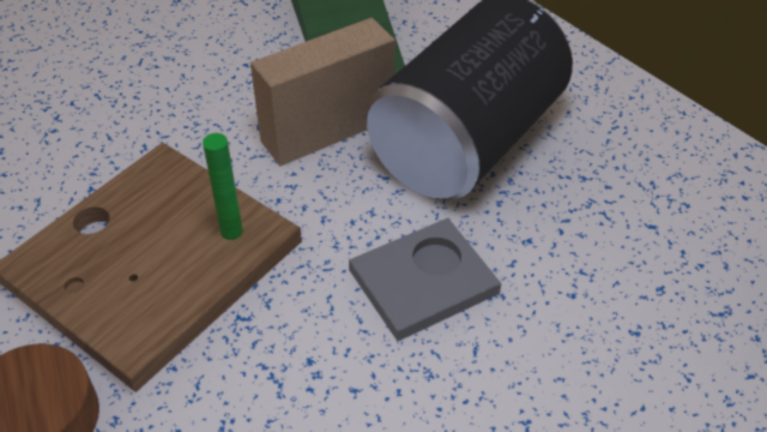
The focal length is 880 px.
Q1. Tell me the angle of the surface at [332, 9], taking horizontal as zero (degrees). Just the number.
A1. 15

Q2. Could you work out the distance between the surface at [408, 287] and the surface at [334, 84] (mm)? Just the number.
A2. 127

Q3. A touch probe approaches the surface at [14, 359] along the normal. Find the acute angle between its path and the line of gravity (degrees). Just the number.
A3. 0

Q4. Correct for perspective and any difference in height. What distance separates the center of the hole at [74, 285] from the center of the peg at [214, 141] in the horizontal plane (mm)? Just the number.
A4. 83

